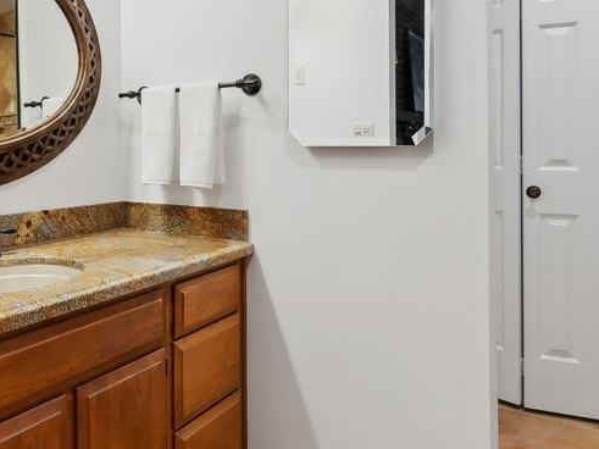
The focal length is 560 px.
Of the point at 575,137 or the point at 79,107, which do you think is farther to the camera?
the point at 575,137

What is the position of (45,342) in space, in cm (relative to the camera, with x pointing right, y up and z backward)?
(-55, -26, -117)

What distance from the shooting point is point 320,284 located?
6.18 feet

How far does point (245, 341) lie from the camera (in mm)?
2001

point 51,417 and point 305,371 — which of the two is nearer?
point 51,417

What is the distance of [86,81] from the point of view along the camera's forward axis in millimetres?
1915

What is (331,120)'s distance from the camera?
176 centimetres

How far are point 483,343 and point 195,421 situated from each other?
835 mm

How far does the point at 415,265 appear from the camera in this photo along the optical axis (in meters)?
1.75

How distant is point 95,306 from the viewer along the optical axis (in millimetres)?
1298

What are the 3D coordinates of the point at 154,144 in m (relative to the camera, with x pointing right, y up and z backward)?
(-0.53, 0.29, -1.96)

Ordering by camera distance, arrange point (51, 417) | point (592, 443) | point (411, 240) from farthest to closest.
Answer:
point (592, 443)
point (411, 240)
point (51, 417)

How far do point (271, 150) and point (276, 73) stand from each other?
256mm

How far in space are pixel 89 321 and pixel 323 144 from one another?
34.8 inches

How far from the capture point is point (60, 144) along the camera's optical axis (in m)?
1.85

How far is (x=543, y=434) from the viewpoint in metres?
2.63

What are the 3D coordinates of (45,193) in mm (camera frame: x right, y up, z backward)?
(-891, 104, -1846)

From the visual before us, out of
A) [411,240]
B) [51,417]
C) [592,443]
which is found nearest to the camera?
[51,417]

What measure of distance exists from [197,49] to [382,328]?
3.69 ft

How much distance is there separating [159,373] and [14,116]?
3.09 ft

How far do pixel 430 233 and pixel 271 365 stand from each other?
698 millimetres

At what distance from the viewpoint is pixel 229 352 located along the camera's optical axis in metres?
1.89

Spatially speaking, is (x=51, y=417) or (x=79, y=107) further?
(x=79, y=107)
